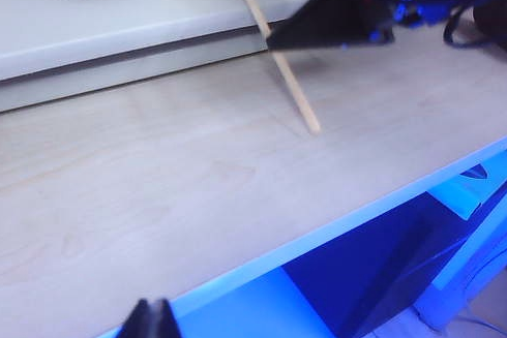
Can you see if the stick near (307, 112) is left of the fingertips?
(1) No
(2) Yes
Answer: 1
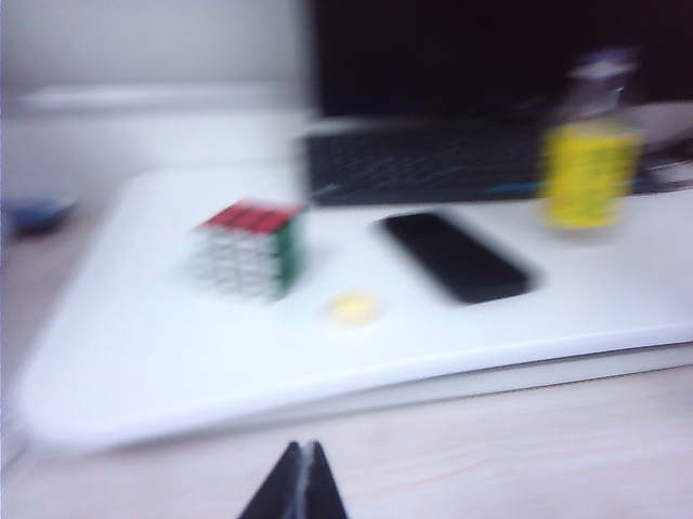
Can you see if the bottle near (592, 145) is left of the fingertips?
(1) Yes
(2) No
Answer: 2
